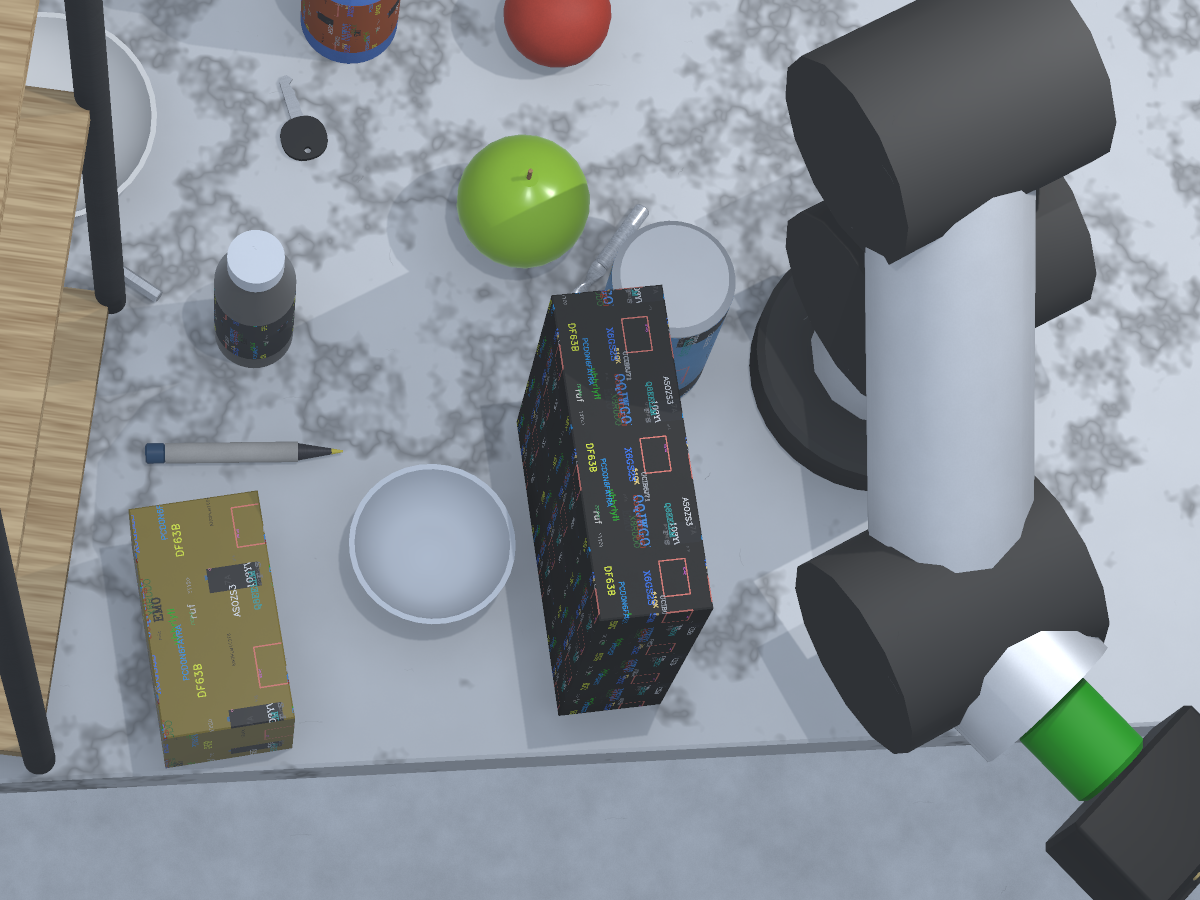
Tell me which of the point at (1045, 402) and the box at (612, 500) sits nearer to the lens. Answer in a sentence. The nearer to the camera, of the point at (1045, 402) and the box at (612, 500), is the box at (612, 500).
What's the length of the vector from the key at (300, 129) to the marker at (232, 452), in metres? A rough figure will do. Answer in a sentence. The marker at (232, 452) lies at a distance from the key at (300, 129) of about 0.2 m.
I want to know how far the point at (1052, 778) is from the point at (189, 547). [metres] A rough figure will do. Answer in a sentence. From the point at (1052, 778) to the point at (189, 547) it is 1.2 m.
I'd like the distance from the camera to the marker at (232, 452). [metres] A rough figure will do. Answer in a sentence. The camera sees the marker at (232, 452) at a depth of 1.8 m.
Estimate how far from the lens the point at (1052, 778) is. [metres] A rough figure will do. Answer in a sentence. The camera's distance to the point at (1052, 778) comes out to 2.7 m.
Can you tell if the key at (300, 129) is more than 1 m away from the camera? Yes
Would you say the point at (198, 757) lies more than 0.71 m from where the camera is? Yes
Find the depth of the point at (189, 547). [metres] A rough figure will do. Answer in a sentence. From the lens, the point at (189, 547) is about 1.7 m away.
